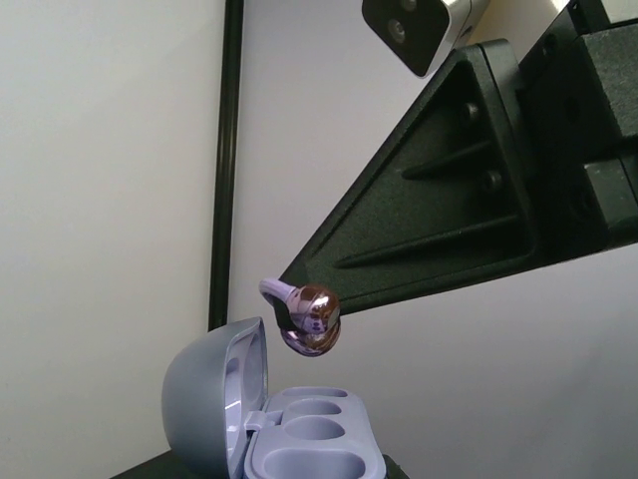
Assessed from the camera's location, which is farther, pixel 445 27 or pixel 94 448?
pixel 94 448

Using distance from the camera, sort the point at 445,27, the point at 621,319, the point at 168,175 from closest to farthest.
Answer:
the point at 445,27 < the point at 621,319 < the point at 168,175

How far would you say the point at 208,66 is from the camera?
0.88 m

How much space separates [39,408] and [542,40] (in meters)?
0.75

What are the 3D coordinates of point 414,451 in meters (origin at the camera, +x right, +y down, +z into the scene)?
(0.151, 0.337, 0.687)

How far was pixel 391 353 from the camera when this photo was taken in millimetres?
713

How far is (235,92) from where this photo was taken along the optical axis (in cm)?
89.6

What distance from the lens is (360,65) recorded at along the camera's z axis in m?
0.76

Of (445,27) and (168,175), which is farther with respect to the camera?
(168,175)

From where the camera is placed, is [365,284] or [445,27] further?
[445,27]

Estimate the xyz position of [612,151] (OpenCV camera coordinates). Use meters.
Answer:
(0.068, -0.020, 0.101)

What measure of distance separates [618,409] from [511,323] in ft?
0.53

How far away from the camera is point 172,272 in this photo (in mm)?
822

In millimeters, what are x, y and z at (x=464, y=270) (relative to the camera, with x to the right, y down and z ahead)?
(41, 9, 124)

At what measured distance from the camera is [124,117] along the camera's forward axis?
715 millimetres

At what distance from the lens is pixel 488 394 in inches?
24.99

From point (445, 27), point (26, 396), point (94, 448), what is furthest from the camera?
point (94, 448)

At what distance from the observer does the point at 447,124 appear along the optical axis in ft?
0.43

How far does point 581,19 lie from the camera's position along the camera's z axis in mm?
109

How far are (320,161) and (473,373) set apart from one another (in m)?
0.44

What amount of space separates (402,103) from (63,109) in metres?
0.52

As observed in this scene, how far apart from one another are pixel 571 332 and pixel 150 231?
2.246 ft

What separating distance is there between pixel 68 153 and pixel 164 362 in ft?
1.34
